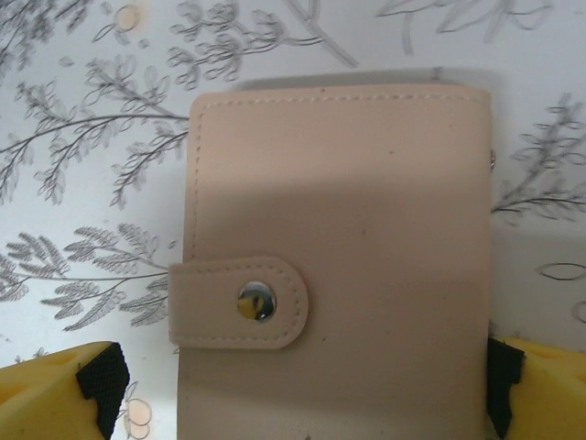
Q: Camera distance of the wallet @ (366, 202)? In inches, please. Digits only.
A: 3.4
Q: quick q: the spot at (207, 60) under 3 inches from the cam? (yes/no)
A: No.
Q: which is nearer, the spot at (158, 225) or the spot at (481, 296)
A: spot at (481, 296)
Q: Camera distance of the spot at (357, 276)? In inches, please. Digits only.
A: 3.4
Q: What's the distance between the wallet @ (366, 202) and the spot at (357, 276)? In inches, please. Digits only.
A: 0.7
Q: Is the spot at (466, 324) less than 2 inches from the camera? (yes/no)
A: No.
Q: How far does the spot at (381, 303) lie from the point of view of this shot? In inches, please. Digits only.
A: 3.3
